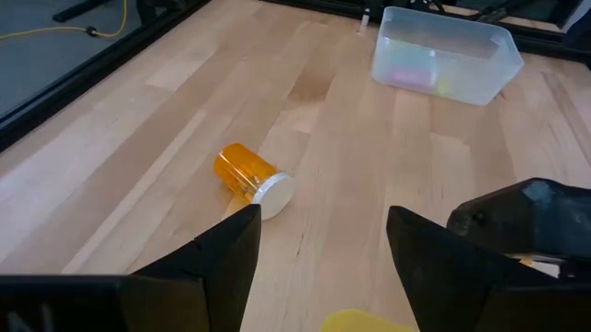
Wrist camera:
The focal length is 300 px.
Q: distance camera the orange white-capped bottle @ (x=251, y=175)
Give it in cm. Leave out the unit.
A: 26.4
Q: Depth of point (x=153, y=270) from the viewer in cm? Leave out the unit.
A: 6.1
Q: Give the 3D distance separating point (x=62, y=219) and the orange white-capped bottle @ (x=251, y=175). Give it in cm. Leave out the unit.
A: 17.0
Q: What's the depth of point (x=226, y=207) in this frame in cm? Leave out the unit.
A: 28.1
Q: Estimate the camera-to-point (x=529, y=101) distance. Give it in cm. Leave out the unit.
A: 44.3
